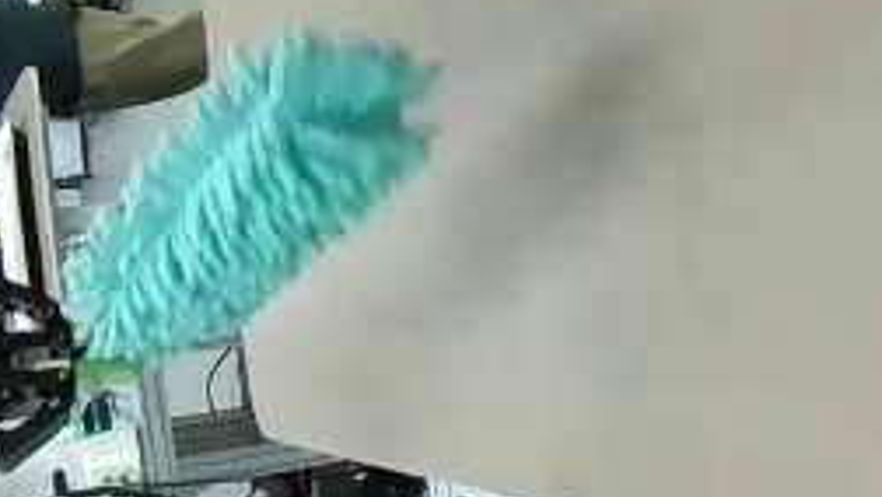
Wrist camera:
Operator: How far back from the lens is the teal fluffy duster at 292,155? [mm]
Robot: 554mm.
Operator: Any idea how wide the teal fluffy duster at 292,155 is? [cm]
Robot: 9cm.
